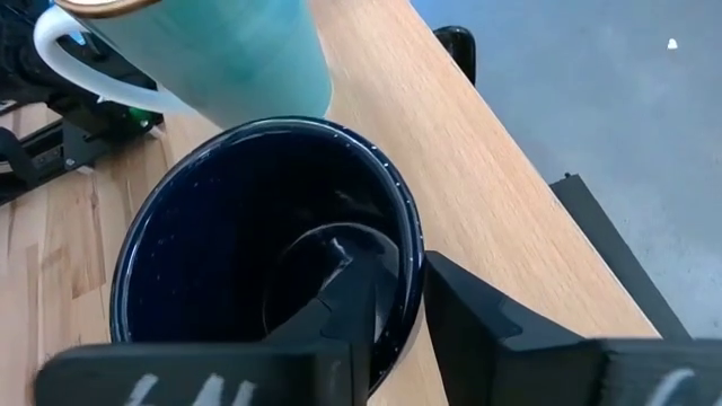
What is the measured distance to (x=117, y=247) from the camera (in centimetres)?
41.9

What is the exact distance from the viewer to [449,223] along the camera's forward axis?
0.19 meters

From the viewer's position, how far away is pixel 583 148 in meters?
1.17

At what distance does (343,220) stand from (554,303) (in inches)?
4.10

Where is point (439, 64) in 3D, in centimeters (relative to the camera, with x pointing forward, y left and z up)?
(23.5, -4.6, 9.0)

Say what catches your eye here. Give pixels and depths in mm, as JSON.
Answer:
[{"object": "pale mug", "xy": [214, 51], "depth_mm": 159}]

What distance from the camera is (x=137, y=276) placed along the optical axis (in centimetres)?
11.2

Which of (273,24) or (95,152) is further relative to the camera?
(95,152)

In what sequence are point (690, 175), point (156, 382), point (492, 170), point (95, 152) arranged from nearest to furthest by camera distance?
1. point (156, 382)
2. point (492, 170)
3. point (95, 152)
4. point (690, 175)

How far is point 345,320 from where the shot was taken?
0.210 ft

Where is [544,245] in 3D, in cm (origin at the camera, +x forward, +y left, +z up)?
(17.7, -8.6, -2.0)

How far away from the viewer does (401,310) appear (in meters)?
0.09

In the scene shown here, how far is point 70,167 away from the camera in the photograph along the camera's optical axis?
0.45m

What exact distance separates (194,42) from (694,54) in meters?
1.60

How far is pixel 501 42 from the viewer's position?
1392 millimetres

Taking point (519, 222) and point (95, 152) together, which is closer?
point (519, 222)

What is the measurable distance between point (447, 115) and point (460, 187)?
48 mm
